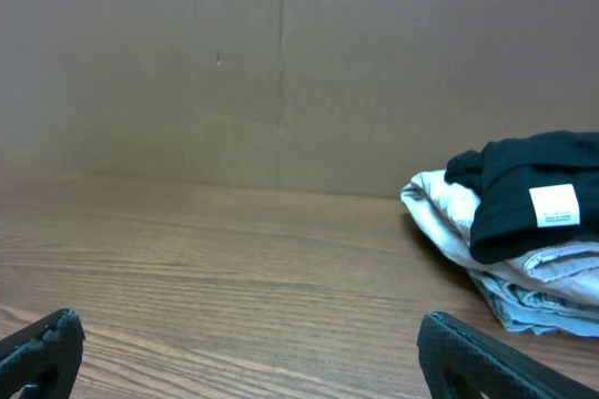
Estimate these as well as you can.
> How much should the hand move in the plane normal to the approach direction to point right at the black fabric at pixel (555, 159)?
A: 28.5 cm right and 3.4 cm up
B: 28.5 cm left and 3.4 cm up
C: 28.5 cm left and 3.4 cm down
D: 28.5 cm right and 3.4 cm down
D
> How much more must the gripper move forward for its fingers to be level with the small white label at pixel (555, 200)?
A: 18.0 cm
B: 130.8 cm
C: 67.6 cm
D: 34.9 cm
A
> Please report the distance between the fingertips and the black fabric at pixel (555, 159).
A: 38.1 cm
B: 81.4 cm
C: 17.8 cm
A
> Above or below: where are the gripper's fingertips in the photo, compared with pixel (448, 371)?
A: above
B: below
A
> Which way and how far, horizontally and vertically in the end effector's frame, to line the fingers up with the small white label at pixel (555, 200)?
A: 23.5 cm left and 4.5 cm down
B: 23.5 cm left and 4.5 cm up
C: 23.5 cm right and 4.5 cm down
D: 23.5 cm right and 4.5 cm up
C
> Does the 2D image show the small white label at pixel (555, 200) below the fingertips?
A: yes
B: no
B
